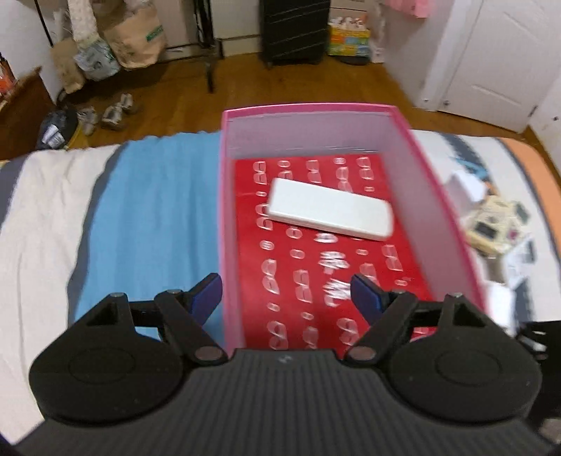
[INFO] further back: the point at <367, 53> or the point at <279, 265>: the point at <367, 53>
[INFO] lens-to-point at <418, 196> distance: 0.260 m
[INFO] the point at <335, 307> observed depth: 0.247 m
[INFO] front-most of the point at <343, 263>, the point at <172, 193>: the point at <343, 263>
[INFO] the point at <395, 384> depth value: 0.048 m
[INFO] the point at <367, 53> ↔ the point at <172, 193> distance: 1.607 m
[INFO] distance the point at <343, 263> to the point at <335, 307>: 0.049 m
